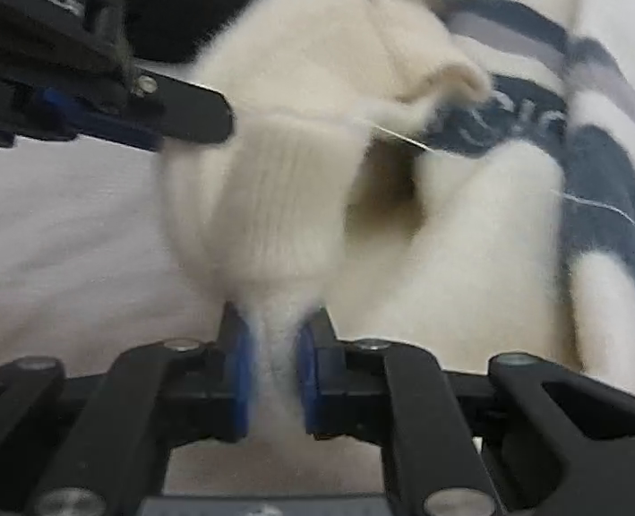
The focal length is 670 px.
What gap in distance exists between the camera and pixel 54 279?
13.30 inches

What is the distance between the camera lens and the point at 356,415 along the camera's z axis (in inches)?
3.78

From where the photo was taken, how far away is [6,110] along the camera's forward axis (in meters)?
0.195

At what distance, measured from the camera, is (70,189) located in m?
0.404

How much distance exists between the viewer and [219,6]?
0.539 m

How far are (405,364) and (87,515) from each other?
53 millimetres

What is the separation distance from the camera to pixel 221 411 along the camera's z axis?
93 mm

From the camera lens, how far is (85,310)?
0.322m

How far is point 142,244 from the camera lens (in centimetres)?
36.8

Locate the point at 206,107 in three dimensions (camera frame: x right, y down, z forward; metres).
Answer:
(-0.039, -0.052, 0.225)

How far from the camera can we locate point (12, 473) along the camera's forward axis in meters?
0.068

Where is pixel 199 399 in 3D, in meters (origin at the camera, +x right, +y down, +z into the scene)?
(-0.016, 0.020, 0.091)

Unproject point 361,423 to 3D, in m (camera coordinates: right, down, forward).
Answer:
(0.007, 0.025, 0.097)
